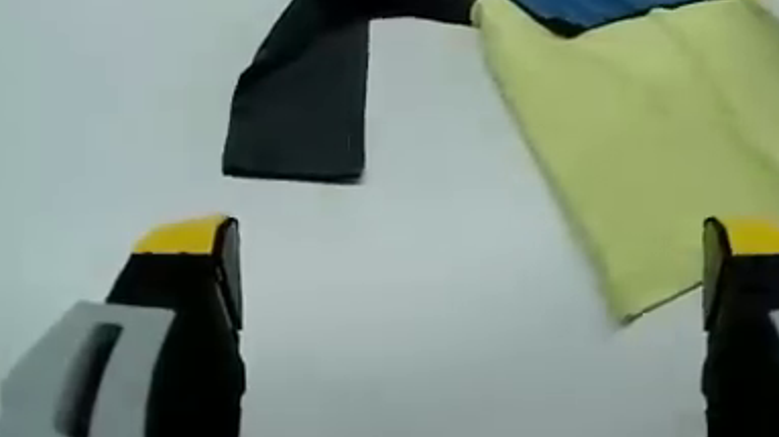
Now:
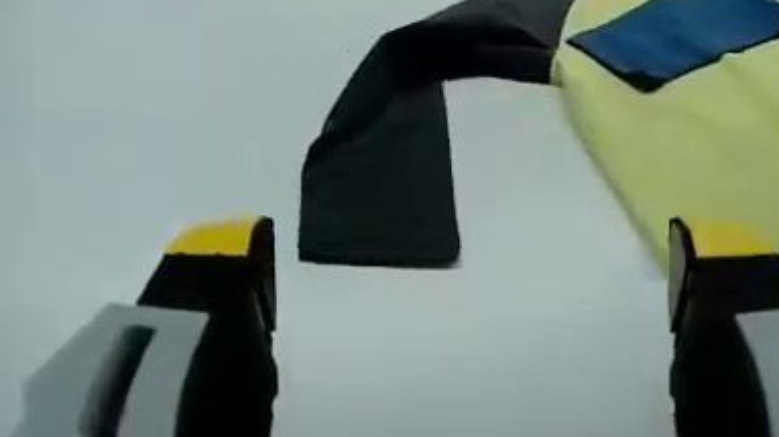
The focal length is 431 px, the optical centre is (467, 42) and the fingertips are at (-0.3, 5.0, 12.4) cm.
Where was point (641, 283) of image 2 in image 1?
[544, 223]
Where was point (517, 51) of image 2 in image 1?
out of view
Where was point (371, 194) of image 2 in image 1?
[291, 116]
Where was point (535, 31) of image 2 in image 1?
out of view
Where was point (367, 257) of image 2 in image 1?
[282, 172]
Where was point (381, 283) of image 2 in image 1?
[295, 198]
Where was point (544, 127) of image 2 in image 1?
[460, 65]
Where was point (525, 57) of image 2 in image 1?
[449, 1]
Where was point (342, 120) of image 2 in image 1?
[272, 51]
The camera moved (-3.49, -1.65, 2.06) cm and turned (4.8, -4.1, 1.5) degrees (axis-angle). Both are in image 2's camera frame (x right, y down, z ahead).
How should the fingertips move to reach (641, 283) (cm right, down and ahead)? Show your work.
Match in image 1: (544, 223)
Lens distortion: too large to triangulate
Estimated depth ≈ 18.4 cm
Right of the camera ≈ 9.0 cm
Down from the camera ≈ 12.5 cm
From the fingertips = (right, down, depth) − fingertips = (9.0, 12.5, 18.4) − (-0.3, 5.0, 12.4) = (9.3, 7.5, 6.0) cm
If I closed now, would that point be between the fingertips? no
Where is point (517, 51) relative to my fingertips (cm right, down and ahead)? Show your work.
Match in image 1: out of view, so can't triangulate
Estimated depth ≈ 33.2 cm
Right of the camera = (x − centre x) × depth ÷ focal length = (517 − 467) × 33.2 ÷ 431 = 3.9 cm
Down from the camera = (y − centre y) × depth ÷ focal length = (51 − 42) × 33.2 ÷ 431 = 0.7 cm
From the fingertips = (right, down, depth) − fingertips = (3.9, 0.7, 33.2) − (-0.3, 5.0, 12.4) = (4.2, -4.3, 20.8) cm
If I closed now, would that point be between the fingertips? no
